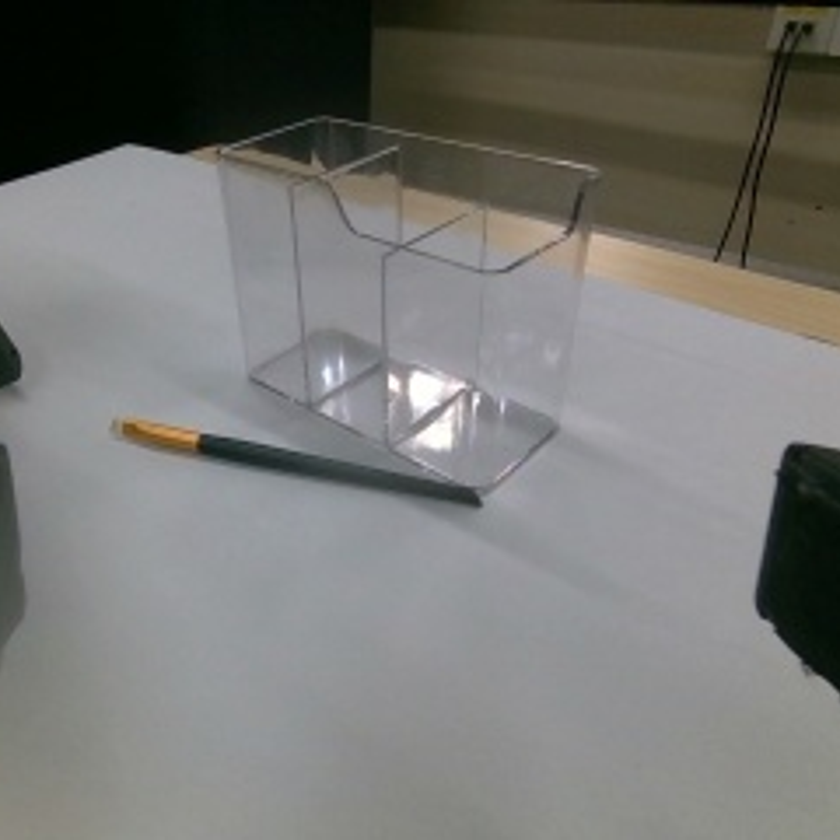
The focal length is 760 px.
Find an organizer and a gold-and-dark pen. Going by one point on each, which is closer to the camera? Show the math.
Organizer: pixel (404, 362), depth ≈ 26.1 cm
Gold-and-dark pen: pixel (152, 432), depth ≈ 30.1 cm
Depths: 26.1 < 30.1
Answer: organizer
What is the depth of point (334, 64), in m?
1.36
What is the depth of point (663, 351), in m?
0.34
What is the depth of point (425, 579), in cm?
24.0
